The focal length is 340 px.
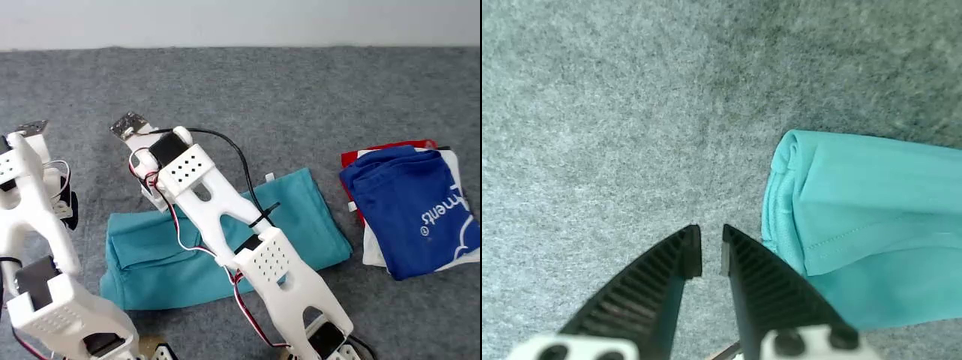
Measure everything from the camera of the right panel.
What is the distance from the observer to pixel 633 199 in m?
0.184

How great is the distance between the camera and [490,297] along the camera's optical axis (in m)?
0.215

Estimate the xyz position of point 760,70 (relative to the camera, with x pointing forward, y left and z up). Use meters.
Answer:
(0.152, -0.018, 0.050)

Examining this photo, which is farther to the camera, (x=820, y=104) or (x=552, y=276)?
(x=552, y=276)

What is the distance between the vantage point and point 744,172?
0.586 ft

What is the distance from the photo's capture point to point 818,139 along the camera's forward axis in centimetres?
15.9

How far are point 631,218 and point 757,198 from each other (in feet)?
0.234

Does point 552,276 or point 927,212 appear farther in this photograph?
point 552,276

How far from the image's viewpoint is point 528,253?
0.198 metres

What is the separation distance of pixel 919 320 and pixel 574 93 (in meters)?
0.251

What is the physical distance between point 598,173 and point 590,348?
0.116m

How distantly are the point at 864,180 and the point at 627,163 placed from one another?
0.119m

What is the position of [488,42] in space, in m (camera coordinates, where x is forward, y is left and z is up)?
(0.140, 0.096, 0.057)

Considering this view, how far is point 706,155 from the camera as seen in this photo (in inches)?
6.78

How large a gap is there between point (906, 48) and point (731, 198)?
0.109 meters

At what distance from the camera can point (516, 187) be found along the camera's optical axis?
0.176 meters

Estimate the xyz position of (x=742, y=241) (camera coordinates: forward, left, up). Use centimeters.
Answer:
(12.2, -0.8, -2.2)

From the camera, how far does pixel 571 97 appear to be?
0.154 meters

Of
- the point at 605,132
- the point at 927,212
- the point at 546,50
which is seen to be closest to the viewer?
the point at 546,50

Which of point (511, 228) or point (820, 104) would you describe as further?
point (511, 228)

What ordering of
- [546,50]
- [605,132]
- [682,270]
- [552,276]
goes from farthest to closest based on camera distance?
[552,276], [605,132], [546,50], [682,270]

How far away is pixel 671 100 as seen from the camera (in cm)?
15.7

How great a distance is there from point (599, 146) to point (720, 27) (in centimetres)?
8.0
